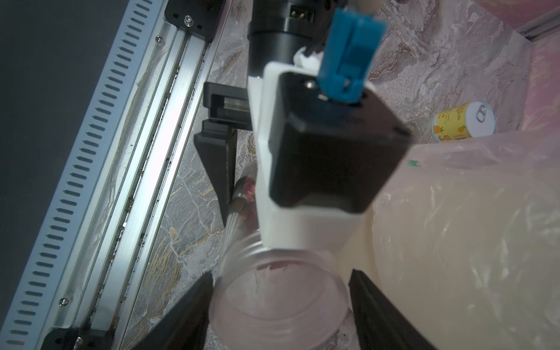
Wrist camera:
So which is further, point <163, 330> or point <106, 214>?
A) point <163, 330>
B) point <106, 214>
B
What distance is there between point <151, 55> and point <98, 55>?
A) 5.6 inches
B) 2.6 inches
B
Depth of point <182, 251> from the viewer?
A) 52.3 inches
B) 11.4 inches
C) 111.9 inches
D) 24.4 inches
B
Next, the distance between point <106, 214> and point <152, 304>.
A) 3.1 inches
B) 5.2 inches
B
5 inches — is point <151, 55> closer than that to the camera?
A) Yes
B) No
B
Distance of point <98, 55> from the lens?
A) 22.2 inches
B) 2.5 inches
C) 5.1 inches
D) 10.7 inches
D
Estimate depth: point <152, 304>.
A) 106.4 inches
B) 11.0 inches
C) 49.9 inches
D) 23.4 inches
B
